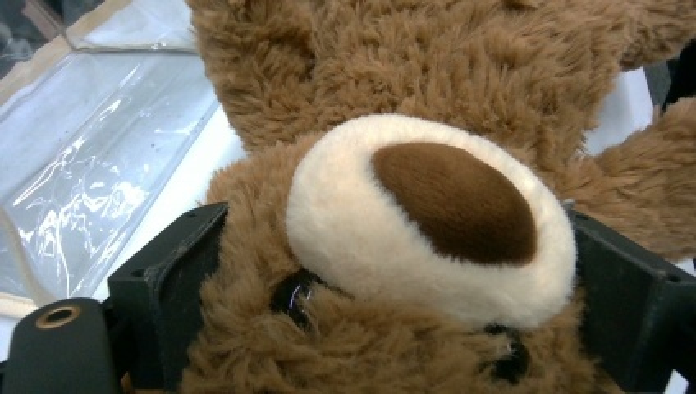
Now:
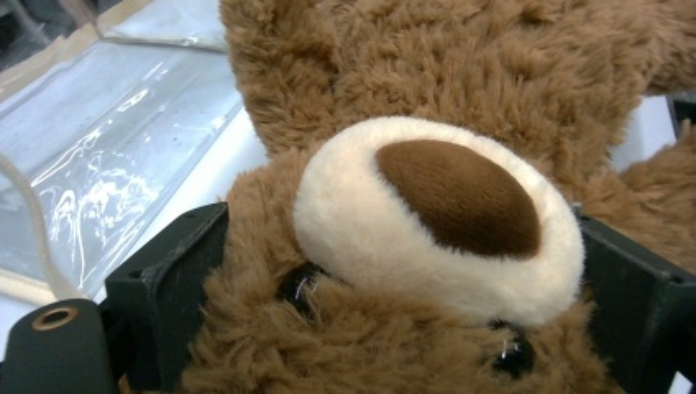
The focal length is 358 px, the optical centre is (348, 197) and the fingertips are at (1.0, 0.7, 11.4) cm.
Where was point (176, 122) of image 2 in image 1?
[153, 128]
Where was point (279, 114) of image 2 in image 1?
[255, 104]
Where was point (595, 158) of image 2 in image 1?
[573, 144]
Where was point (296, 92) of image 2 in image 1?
[273, 81]
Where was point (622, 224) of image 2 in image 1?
[599, 209]
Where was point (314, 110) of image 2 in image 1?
[293, 100]
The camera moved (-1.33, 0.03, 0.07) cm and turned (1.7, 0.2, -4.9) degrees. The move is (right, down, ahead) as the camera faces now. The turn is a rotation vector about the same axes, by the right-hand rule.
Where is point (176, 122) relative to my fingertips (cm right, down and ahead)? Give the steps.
Match in image 1: (153, 128)
Lens distortion: small
Without the rotation = (153, 128) rotated by (-1.7, -0.2, 4.9) degrees = (159, 122)
Parallax in x = 159 - 176 = -17 px
Pixels from centre = 159 - 348 = -189 px
Depth = (focal length * move right - pixels from centre * move ahead) / parallax = (358 * (-1.33) - (-189) * 0.07) / (-17) = (-476.14 - (-13.23)) / (-17) = -462.91 / (-17) = 27.2 cm
Right of the camera ~ -13.2 cm
Down from the camera ~ -5.8 cm
From the fingertips = (right, down, depth) - fingertips = (-13.2, -5.8, 27.2) - (1.0, 0.7, 11.4) = (-14.2, -6.5, 15.8) cm
If I closed now, would that point be between the fingertips? no
